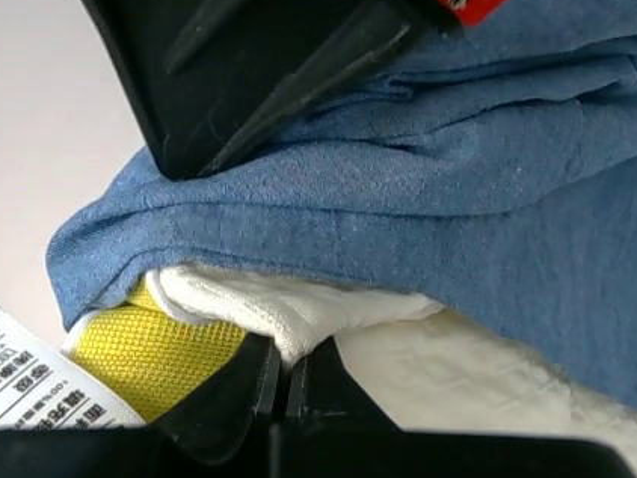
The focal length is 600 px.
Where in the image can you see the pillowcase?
(513,180)

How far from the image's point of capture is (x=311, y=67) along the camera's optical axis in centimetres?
10.4

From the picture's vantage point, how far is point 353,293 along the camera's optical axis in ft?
0.472

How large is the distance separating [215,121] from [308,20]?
0.032m

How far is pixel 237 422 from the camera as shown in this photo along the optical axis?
78 mm

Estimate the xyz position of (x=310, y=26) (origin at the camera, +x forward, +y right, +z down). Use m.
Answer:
(0.099, -0.001, -0.035)

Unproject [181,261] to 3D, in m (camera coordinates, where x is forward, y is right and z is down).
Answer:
(0.127, -0.029, 0.005)

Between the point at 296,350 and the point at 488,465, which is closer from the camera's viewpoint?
the point at 488,465

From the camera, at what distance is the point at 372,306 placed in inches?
5.86

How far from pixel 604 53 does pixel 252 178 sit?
5.20 inches

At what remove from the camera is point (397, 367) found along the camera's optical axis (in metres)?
0.181

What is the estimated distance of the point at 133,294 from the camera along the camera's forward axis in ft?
0.445

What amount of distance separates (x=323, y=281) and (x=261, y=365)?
36 mm

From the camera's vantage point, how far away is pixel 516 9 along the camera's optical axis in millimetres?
164

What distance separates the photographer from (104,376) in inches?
5.07

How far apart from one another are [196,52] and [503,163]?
0.296ft

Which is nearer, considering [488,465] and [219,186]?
[488,465]

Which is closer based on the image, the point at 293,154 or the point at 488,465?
the point at 488,465
